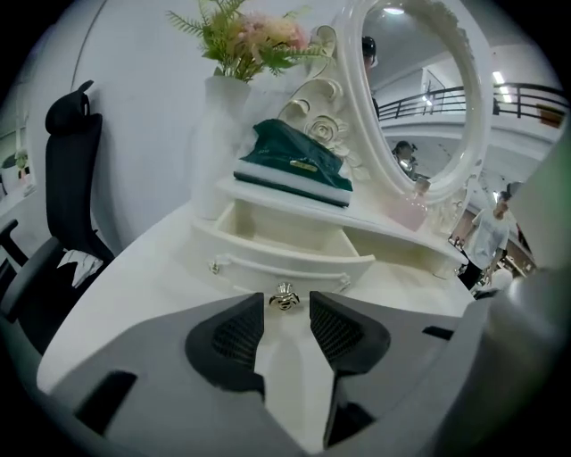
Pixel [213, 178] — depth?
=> Around 19.7 centimeters
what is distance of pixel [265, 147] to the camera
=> Around 17.0 centimeters
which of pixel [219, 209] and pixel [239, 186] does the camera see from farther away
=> Pixel [219, 209]
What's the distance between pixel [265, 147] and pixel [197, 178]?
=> Around 12.9 centimeters
